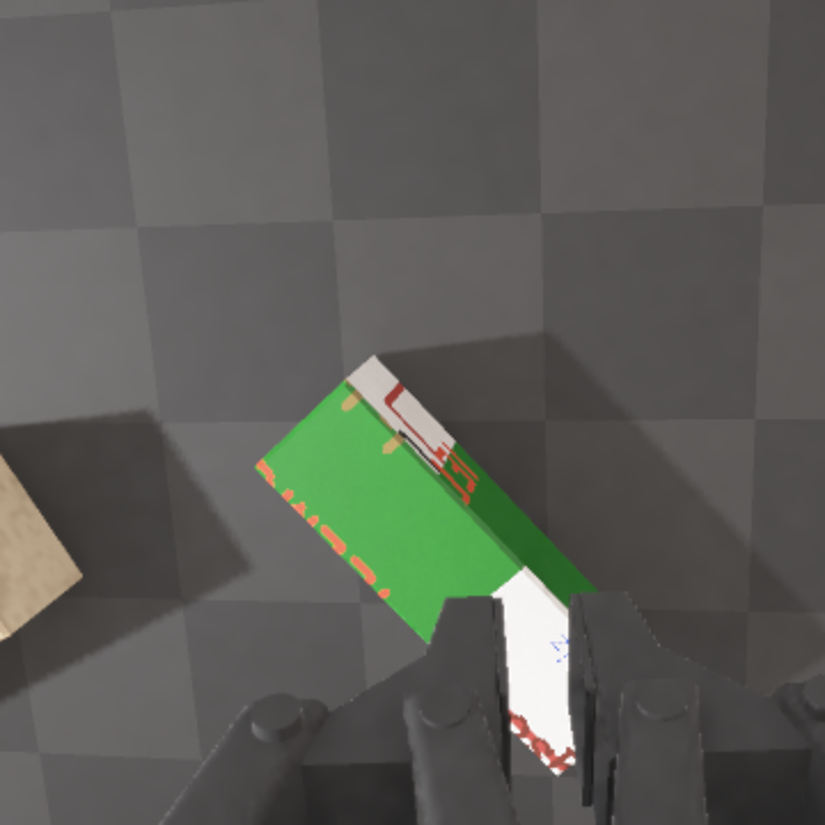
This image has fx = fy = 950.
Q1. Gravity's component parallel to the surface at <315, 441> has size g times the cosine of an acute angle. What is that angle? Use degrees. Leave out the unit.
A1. 90

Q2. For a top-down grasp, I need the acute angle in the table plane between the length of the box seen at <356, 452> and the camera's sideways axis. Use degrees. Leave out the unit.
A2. 46

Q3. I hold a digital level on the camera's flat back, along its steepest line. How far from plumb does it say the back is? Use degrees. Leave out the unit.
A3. 72

